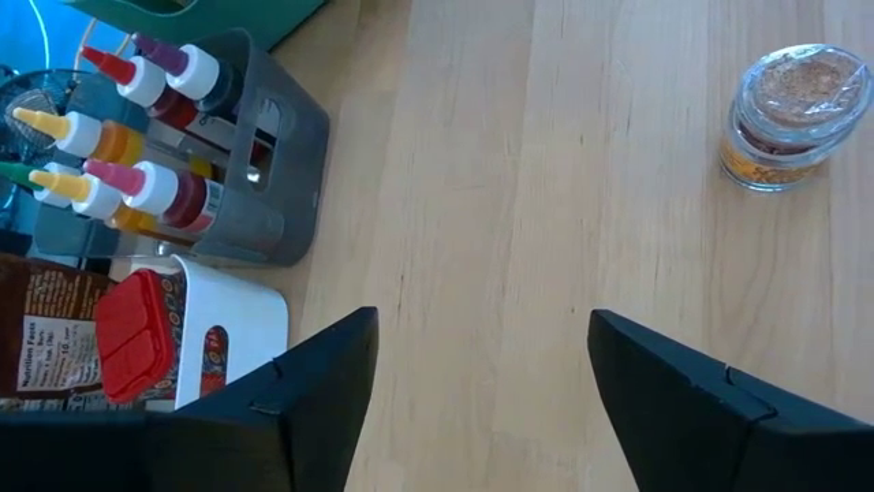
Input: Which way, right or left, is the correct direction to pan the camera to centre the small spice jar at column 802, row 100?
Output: Right
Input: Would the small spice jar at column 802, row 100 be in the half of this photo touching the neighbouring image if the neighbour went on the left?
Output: No
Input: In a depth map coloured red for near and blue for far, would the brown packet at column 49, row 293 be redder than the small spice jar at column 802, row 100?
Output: No
